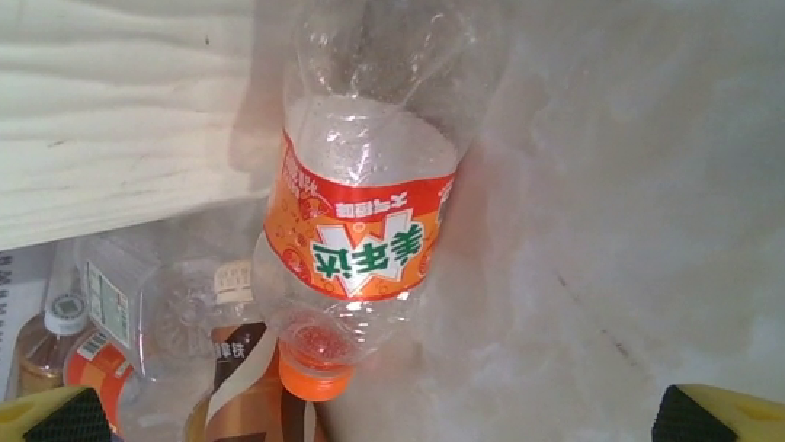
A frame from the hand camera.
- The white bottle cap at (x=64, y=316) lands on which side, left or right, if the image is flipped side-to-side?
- Right.
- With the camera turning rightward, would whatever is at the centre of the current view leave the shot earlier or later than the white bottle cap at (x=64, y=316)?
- Later.
